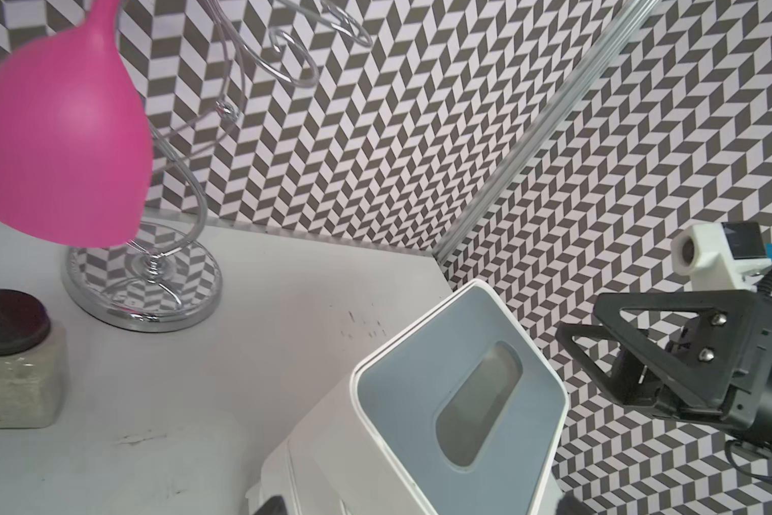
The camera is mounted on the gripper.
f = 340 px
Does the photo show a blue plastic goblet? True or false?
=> False
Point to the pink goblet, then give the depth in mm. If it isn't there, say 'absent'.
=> <59, 143>, 190 mm
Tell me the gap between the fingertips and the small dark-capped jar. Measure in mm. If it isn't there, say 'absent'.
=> About 295 mm
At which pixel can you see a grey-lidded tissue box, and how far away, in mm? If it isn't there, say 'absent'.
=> <459, 408>, 218 mm
